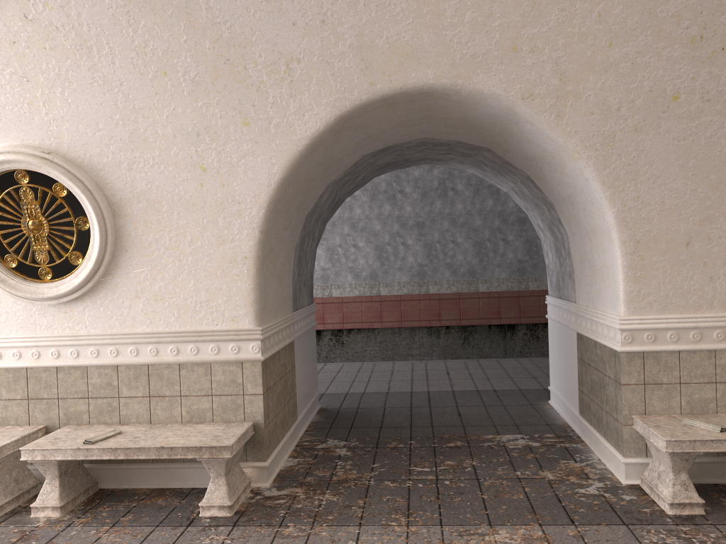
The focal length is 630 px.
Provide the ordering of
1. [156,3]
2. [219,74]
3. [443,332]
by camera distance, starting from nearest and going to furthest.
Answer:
[156,3], [219,74], [443,332]

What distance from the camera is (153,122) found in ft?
14.4

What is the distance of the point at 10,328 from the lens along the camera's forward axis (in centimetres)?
500

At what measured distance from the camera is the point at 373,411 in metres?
7.08

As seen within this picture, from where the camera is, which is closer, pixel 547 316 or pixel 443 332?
pixel 547 316

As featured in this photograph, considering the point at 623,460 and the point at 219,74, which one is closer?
the point at 219,74

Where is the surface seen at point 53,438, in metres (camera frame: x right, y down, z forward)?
(-2.26, 1.22, 4.58)

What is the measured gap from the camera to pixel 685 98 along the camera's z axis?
4119 mm

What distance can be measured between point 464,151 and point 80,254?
3.73 metres

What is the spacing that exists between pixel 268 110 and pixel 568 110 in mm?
2022

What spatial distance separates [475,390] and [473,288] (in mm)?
5000

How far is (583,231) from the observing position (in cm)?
532

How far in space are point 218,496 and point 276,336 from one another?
4.72ft

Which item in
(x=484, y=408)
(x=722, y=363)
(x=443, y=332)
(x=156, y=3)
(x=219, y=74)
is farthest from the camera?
(x=443, y=332)

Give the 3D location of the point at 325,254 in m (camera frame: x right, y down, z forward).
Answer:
(-0.77, -0.36, 12.93)

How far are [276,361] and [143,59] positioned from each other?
256 cm

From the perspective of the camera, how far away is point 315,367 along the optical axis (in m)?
7.26

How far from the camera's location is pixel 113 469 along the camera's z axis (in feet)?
16.3

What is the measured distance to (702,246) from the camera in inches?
177

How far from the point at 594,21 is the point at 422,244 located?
8.93m

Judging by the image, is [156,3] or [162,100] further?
[162,100]

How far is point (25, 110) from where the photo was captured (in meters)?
4.39

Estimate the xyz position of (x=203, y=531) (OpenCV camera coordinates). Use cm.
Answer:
(-103, 168, 407)
